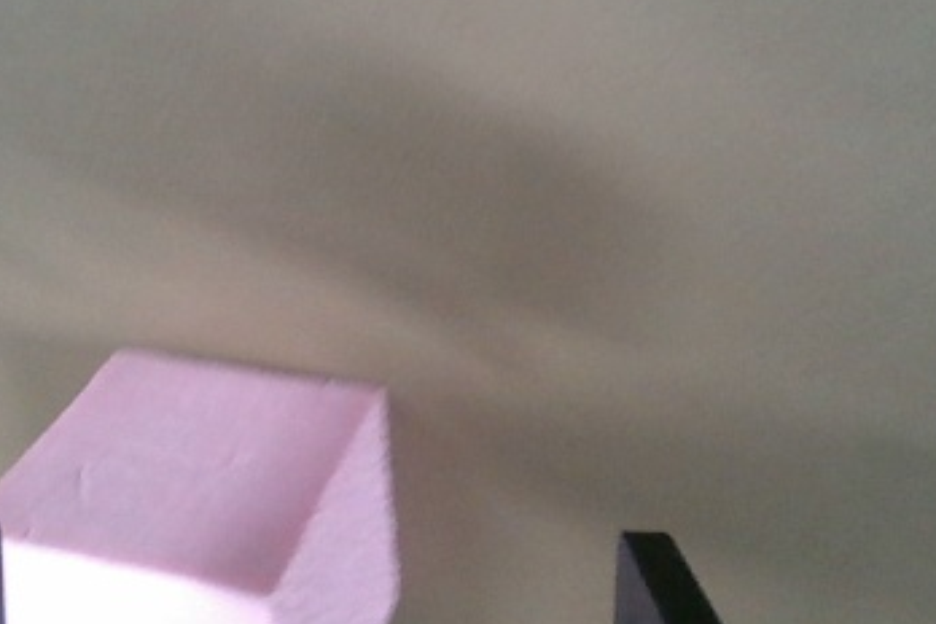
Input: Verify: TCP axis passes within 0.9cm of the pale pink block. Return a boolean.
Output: false
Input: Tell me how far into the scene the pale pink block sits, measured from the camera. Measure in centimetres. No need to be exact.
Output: 19cm
